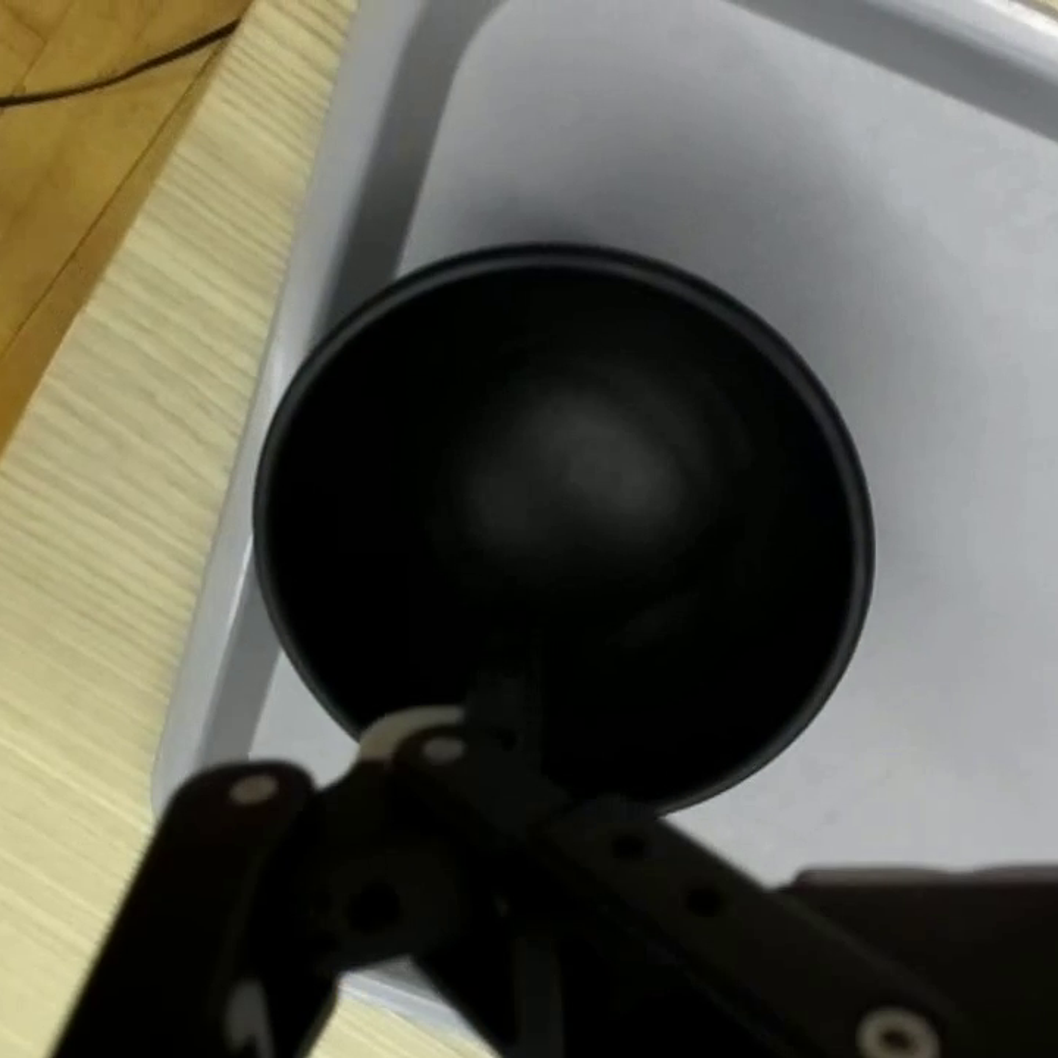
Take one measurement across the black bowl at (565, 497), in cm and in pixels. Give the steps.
True span ~ 11.9 cm
Opposite edges: (270, 434), (867, 596)
Apparent span = sqrt((867 - 270)**2 + (596 - 434)**2) = 619 px
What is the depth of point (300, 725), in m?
0.303
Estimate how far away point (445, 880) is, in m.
0.104
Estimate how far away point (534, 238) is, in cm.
25.0
